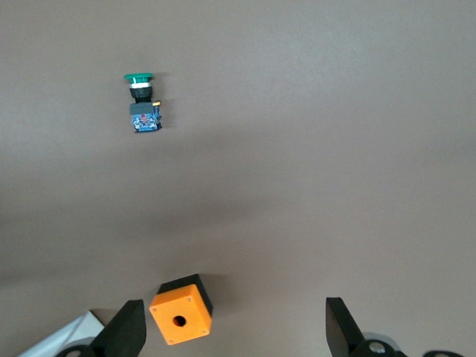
Nudging the green cap at (138, 77) so it sits nearer the image's vertical centre line means moving it which way, left or right? -> Right.
Looking at this photo directly, which side of the picture is the green cap at (138, 77) on, right or left? -> Left.
